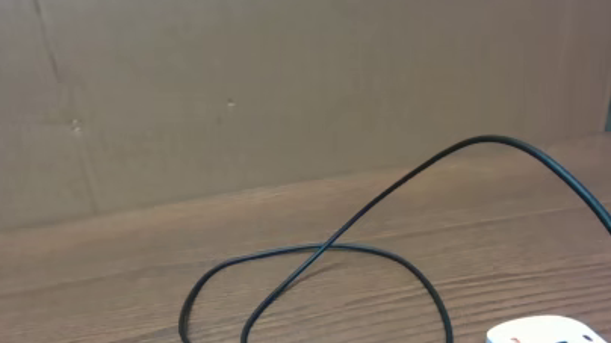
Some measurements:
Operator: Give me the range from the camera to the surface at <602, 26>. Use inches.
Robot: 24.8in
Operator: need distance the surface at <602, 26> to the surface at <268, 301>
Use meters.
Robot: 0.519m
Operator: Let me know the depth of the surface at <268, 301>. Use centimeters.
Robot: 40.0cm
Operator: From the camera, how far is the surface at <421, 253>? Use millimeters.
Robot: 452mm
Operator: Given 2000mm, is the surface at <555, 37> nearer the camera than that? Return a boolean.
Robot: true
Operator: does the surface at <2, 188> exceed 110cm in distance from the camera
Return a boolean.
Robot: false
